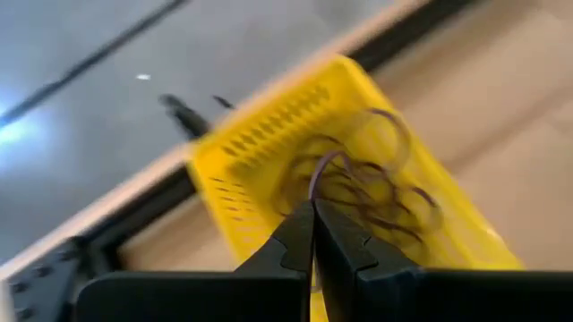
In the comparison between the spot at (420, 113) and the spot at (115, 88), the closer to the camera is the spot at (420, 113).
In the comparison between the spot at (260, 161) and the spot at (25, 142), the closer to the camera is the spot at (260, 161).
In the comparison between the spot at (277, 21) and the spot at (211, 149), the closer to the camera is the spot at (211, 149).
